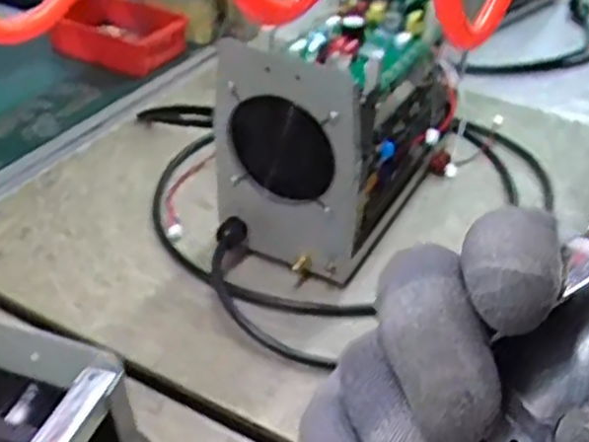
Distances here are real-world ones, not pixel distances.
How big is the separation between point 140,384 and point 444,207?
1.395 ft

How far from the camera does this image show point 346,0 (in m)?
0.843

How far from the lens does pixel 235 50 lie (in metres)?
0.661

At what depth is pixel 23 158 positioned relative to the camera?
3.174ft

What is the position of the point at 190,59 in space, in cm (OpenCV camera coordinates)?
(-15.5, -24.1, 109.6)

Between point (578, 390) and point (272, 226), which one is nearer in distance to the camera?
point (578, 390)

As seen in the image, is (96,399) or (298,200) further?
(298,200)

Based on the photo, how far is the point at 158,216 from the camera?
0.844 m

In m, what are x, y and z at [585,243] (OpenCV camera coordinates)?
(0.068, 0.005, 0.172)

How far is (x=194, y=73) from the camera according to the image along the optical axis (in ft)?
3.457

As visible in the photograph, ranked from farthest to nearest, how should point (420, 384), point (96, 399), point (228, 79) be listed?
point (228, 79), point (96, 399), point (420, 384)

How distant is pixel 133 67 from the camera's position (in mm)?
1110

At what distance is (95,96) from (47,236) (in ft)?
1.158

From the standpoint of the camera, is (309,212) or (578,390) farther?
(309,212)

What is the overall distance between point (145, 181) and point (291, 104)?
305mm

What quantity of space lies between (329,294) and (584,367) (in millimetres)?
597

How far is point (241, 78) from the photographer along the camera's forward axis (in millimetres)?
675

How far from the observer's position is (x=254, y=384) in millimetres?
648

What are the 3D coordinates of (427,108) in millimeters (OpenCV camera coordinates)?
(152, -129, 840)

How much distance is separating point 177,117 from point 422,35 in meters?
0.343

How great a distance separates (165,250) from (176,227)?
0.103 feet

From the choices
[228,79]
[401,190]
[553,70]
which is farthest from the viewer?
[553,70]

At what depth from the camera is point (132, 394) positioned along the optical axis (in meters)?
0.629
